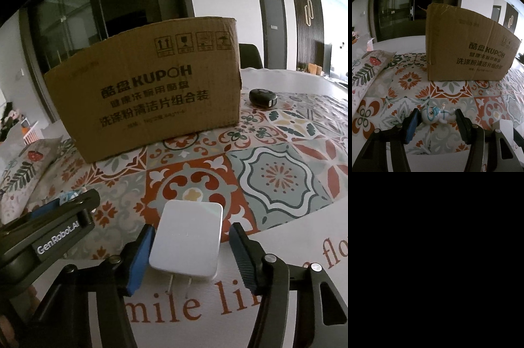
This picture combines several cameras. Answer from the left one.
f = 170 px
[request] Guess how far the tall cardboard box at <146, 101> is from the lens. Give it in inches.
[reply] about 7.0 in
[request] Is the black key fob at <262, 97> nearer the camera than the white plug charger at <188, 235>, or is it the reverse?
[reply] the white plug charger
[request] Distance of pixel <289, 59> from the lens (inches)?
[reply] about 68.2 in
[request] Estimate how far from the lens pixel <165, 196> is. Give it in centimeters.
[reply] about 15.9 cm
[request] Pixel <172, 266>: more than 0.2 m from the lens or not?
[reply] no
